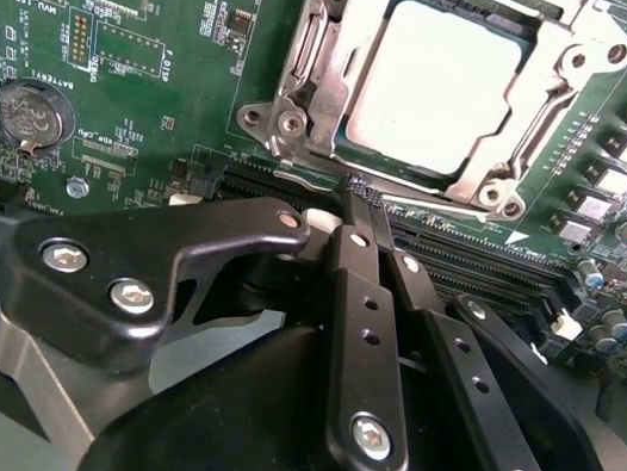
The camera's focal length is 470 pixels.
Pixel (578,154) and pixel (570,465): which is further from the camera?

pixel (578,154)

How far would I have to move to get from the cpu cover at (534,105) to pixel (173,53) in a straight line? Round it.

about 0.11 m

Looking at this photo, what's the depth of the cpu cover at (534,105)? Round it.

about 0.14 m

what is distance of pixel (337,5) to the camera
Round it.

about 0.13 m

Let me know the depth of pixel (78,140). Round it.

about 0.16 m

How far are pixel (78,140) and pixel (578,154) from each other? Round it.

about 0.17 m

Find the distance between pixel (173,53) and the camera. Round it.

about 0.14 m

